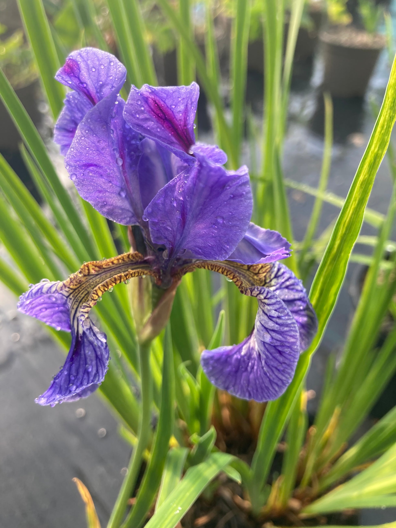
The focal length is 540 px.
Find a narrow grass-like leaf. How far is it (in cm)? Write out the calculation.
Position in the image: (322, 184)
Edges: (303, 278), (330, 95)
Size in the image = sqrt((330 - 303)^2 + (278 - 95)^2) = 185 px
True size: about 8.3 cm
Distance = focal length * true size / size in the image = 540 * 8.3 / 185 = 24.2 cm
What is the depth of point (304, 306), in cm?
14.9
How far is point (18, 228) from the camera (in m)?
0.17
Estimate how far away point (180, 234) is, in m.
0.14
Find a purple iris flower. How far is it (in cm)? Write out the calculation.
Position in the image: (171, 227)
Edges: (73, 53), (255, 399)
Size in the image = sqrt((255 - 73)^2 + (399 - 53)^2) = 391 px
True size: about 9.9 cm
Distance = focal length * true size / size in the image = 540 * 9.9 / 391 = 13.7 cm
